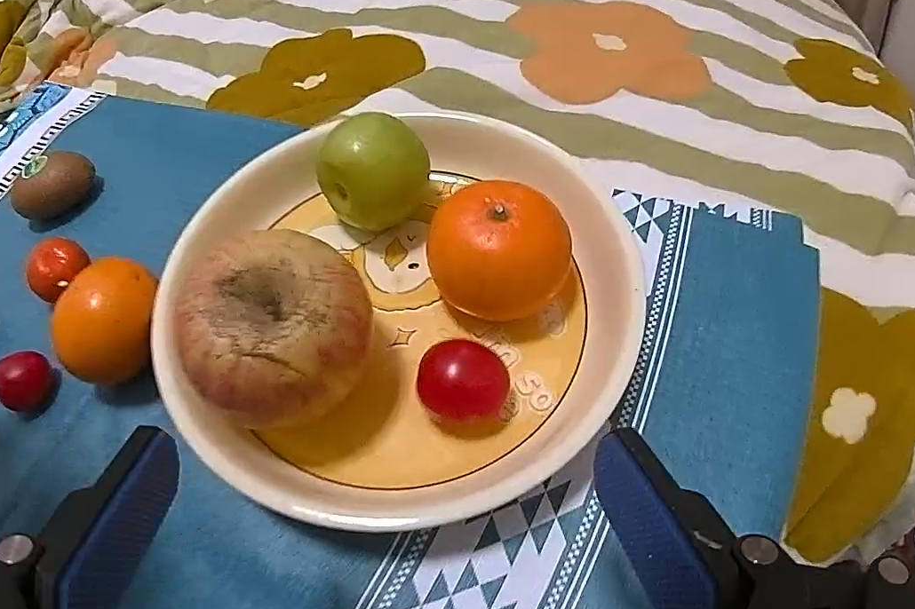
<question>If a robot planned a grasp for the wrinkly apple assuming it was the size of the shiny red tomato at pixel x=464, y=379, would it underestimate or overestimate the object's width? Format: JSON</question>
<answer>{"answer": "underestimate"}</answer>
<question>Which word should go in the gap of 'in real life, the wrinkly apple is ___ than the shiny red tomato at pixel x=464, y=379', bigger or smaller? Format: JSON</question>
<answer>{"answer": "bigger"}</answer>
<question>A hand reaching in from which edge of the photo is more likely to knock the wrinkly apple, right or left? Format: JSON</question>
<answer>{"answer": "left"}</answer>
